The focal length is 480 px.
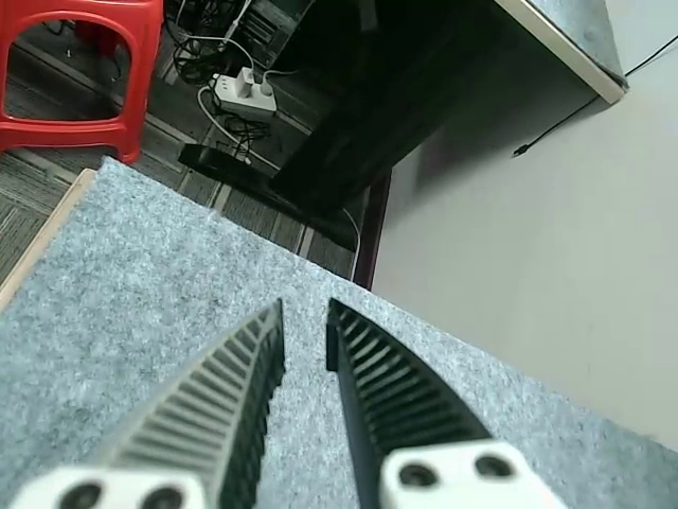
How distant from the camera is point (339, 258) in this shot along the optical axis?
1398mm

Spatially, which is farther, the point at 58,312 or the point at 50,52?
the point at 50,52

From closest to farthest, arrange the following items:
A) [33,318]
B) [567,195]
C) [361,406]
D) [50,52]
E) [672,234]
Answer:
[361,406], [33,318], [672,234], [567,195], [50,52]

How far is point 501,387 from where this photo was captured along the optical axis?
426 millimetres

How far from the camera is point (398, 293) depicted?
1.21 meters

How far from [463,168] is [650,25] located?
18.54 inches

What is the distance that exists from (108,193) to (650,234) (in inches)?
28.11

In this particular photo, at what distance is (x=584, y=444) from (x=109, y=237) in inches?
17.62

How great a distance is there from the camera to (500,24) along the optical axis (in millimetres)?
833

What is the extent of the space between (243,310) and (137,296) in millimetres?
58

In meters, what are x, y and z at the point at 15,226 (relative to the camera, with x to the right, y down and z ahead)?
(-0.637, -0.061, 0.946)

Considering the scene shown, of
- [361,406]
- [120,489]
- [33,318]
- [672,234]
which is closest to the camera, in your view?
[120,489]

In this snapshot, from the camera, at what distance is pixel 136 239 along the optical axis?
25.5 centimetres

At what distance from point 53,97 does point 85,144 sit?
15.8 cm

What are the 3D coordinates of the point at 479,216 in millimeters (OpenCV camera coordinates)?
(313, -90, 1061)

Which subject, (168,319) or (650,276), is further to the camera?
(650,276)

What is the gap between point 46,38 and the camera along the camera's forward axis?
3.739 feet

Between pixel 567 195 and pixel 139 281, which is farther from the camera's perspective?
pixel 567 195

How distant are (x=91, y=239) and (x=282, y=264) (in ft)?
0.35

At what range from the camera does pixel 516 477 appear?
0.247 ft

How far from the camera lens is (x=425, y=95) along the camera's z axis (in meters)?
0.99

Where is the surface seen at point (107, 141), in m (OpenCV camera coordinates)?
(-0.515, -0.258, 1.072)

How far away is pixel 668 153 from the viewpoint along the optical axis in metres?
0.72
